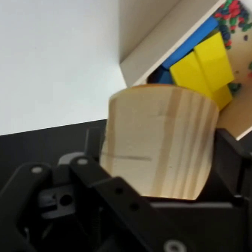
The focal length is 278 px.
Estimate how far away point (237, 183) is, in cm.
13.3
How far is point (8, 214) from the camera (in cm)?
9.0
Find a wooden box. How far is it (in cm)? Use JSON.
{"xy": [247, 53], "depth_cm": 30.4}
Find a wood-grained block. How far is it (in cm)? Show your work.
Pixel: (158, 141)
Edges: (105, 133), (212, 148)
Apparent span = sqrt((212 - 105)^2 + (148 - 133)^2) = 108 px
Physical span: about 6.3 cm
Distance = focal length * physical span / apparent span = 278 * 6.3 / 108 = 16.2 cm
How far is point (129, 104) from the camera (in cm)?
15.5
